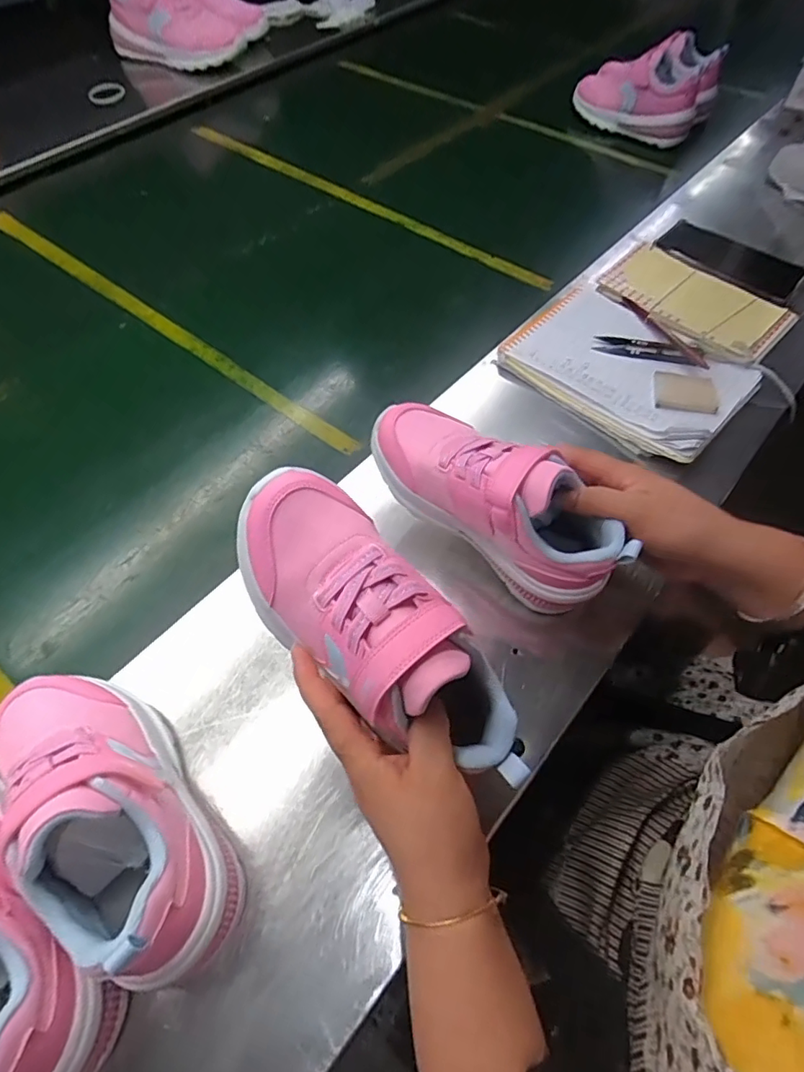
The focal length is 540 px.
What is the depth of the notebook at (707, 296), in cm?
60.1
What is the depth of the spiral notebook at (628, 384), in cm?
54.1
